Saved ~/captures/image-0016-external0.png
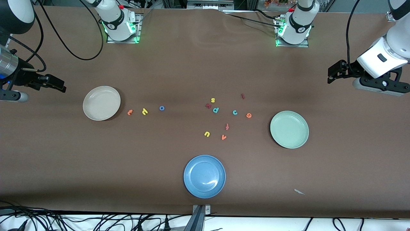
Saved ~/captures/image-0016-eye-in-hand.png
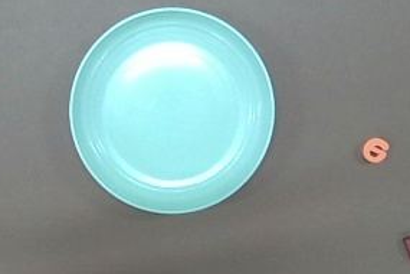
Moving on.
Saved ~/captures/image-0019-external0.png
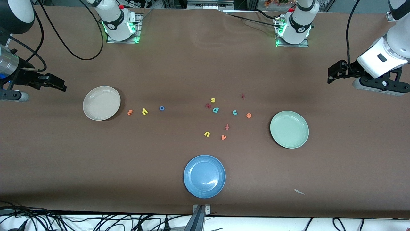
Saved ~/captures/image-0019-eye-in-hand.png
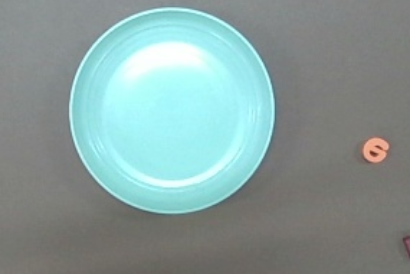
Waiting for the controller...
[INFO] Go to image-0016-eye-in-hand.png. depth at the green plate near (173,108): 0.556 m.
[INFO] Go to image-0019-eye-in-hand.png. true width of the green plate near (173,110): 0.198 m.
